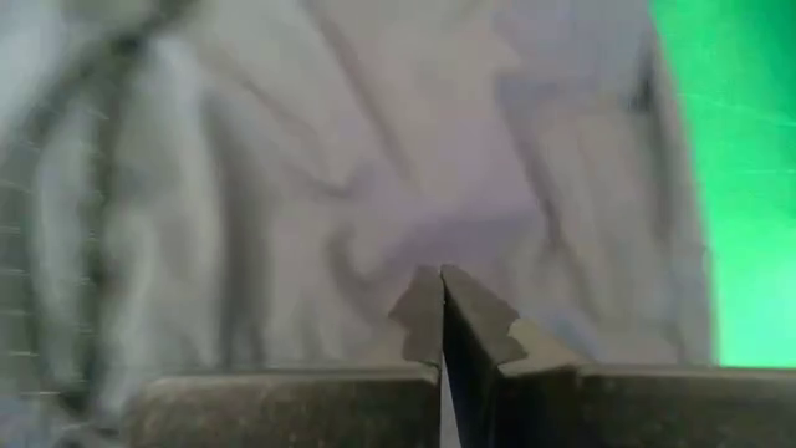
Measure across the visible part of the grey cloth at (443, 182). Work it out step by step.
Physical size: about 26.1 cm
Edge pixels: (107, 218), (688, 157)
Apparent size = sqrt((688 - 107)^2 + (218 - 157)^2) = 584 px
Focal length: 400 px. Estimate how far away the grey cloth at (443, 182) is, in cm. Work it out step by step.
Distance = focal length * physical size / apparent size = 400 * 26.1 / 584 = 17.9 cm
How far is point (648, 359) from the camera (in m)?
0.17
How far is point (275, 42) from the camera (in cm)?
17.7
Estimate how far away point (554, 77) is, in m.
0.20
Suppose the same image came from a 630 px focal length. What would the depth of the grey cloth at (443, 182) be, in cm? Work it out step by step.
Distance = focal length * physical size / apparent size = 630 * 26.1 / 584 = 28.2 cm
